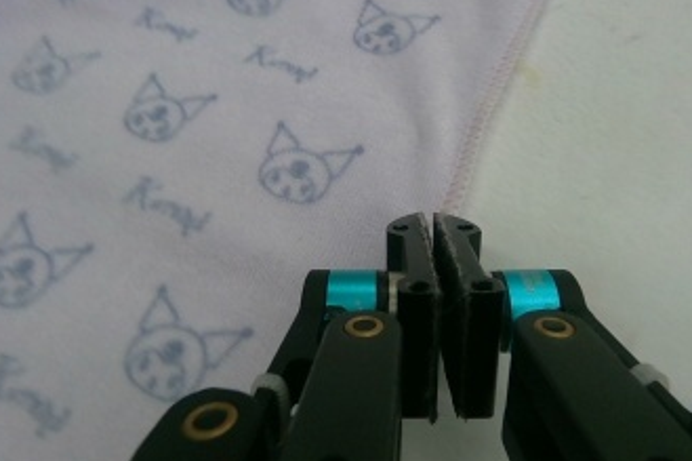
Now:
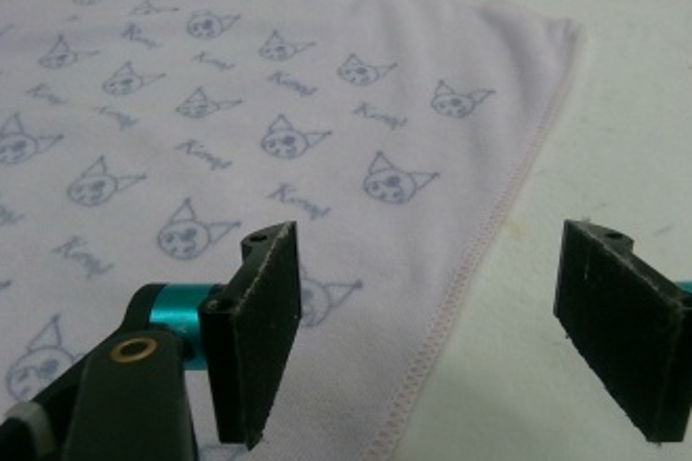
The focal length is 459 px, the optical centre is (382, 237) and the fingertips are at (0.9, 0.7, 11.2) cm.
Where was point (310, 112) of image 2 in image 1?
out of view
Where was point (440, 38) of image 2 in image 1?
out of view
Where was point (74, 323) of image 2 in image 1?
[44, 219]
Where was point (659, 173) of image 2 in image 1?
out of view
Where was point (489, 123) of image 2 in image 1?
out of view
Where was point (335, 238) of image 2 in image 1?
[327, 101]
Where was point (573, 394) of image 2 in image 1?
[605, 251]
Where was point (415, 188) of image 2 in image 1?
[413, 33]
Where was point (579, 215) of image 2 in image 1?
[607, 53]
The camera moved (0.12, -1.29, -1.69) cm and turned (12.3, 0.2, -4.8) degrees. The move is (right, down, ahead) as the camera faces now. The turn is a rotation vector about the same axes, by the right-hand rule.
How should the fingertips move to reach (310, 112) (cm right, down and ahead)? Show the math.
Match in image 1: out of view, so can't triangulate
Depth ≈ 21.5 cm
Right of the camera = (x - centre x) × depth / focal length = (310 - 382) × 21.5 / 459 = -3.4 cm
Down from the camera = (y - centre y) × depth / focal length = (112 - 237) × 21.5 / 459 = -5.9 cm
Offset = (right, down, depth) - fingertips = (-3.4, -5.9, 21.5) - (0.9, 0.7, 11.2) = (-4.3, -6.6, 10.3) cm
Between the fingers? no
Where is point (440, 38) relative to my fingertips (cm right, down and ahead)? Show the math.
Match in image 1: out of view, so can't triangulate
Depth ≈ 25.3 cm
Right of the camera = (x - centre x) × depth / focal length = (440 - 382) × 25.3 / 459 = 3.2 cm
Down from the camera = (y - centre y) × depth / focal length = (38 - 237) × 25.3 / 459 = -11.0 cm
Offset = (right, down, depth) - fingertips = (3.2, -11.0, 25.3) - (0.9, 0.7, 11.2) = (2.3, -11.7, 14.1) cm
Between the fingers? no
